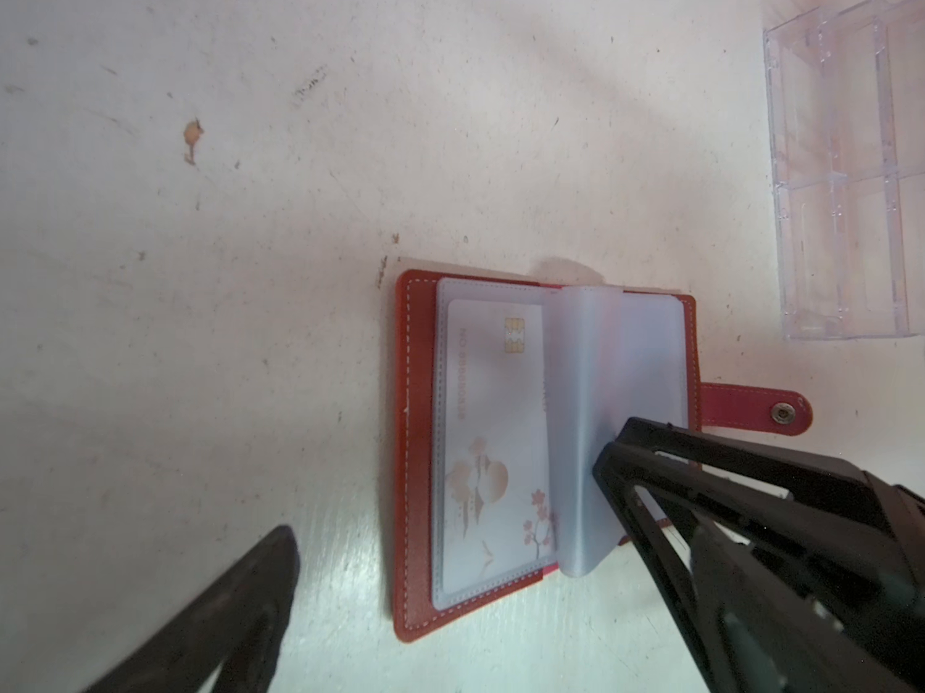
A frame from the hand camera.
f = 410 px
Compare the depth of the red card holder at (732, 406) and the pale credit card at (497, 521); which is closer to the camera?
That would be the pale credit card.

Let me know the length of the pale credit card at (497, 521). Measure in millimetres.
Looks like 87mm.

